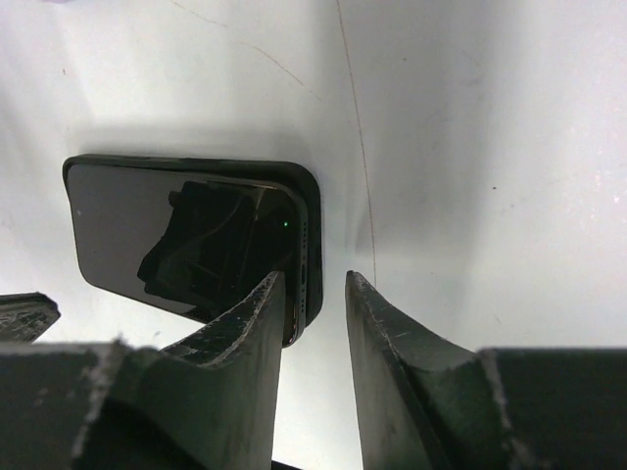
(1) How far does the camera sit from the spot at pixel x=539, y=248? (in cm)
Solution: 12.7 centimeters.
(2) Report the depth value at the spot at pixel x=145, y=31. (in cm)
Solution: 17.2 centimeters.
(3) Depth reading at the spot at pixel x=476, y=219? (in cm)
Solution: 13.3 centimeters.
(4) Which is closer: the spot at pixel x=32, y=325, the spot at pixel x=299, y=69?
Solution: The spot at pixel x=299, y=69.
(5) Give me the direct distance from the spot at pixel x=539, y=248 to the spot at pixel x=32, y=325. (in cm)
Solution: 22.2 centimeters.
(6) Is the spot at pixel x=477, y=280 in excess of 8 centimeters from the lens?
Solution: Yep.
